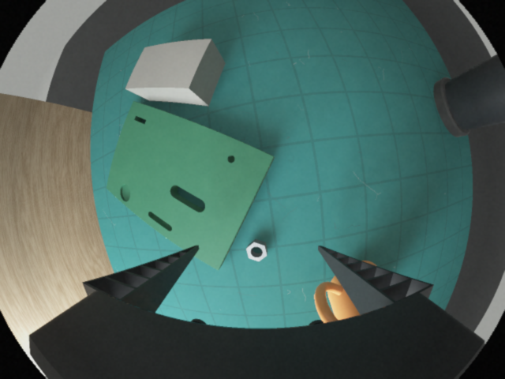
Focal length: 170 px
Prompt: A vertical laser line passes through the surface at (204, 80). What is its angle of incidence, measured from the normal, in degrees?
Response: 90

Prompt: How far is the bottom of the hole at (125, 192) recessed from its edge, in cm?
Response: 0.4

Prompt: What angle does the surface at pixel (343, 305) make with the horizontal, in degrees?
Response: 90

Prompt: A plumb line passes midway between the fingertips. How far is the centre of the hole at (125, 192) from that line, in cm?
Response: 18.3

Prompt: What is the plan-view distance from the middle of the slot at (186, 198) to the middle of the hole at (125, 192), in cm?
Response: 10.1

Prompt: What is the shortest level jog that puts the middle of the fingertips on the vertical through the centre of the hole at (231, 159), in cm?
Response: 8.5

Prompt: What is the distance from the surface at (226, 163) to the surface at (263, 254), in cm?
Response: 9.7

